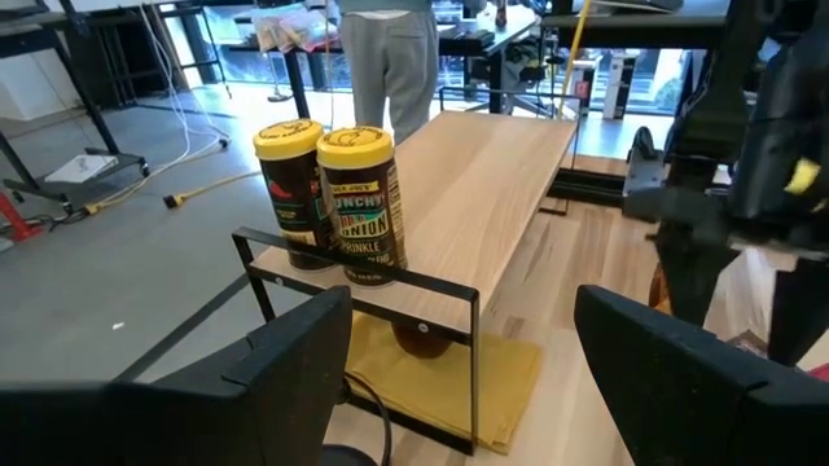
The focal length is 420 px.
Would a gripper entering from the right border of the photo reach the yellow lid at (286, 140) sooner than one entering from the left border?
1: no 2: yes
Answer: 1
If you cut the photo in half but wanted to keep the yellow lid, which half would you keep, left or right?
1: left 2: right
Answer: 1
